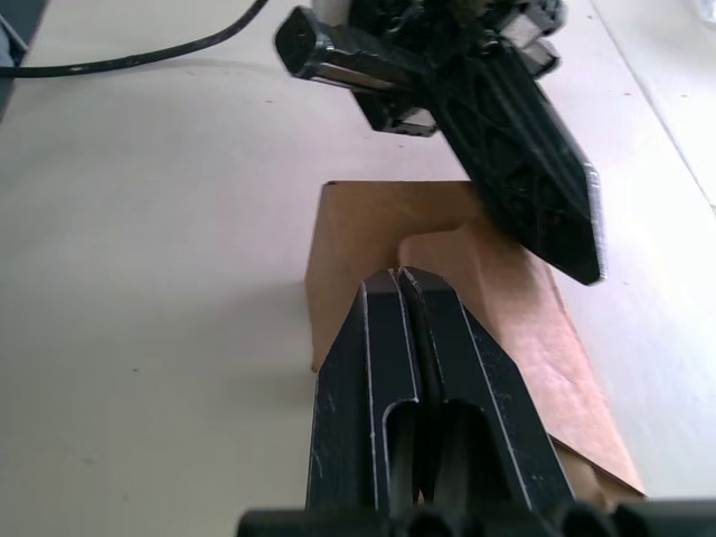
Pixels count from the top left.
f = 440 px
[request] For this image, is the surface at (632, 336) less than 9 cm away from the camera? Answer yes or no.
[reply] no
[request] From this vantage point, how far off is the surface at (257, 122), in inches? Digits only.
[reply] 8.2
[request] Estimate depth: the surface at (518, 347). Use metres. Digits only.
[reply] 0.105
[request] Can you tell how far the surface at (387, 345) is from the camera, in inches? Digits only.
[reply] 2.7
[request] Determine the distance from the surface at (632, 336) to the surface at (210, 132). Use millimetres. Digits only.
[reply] 217
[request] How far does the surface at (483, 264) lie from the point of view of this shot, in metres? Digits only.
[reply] 0.113
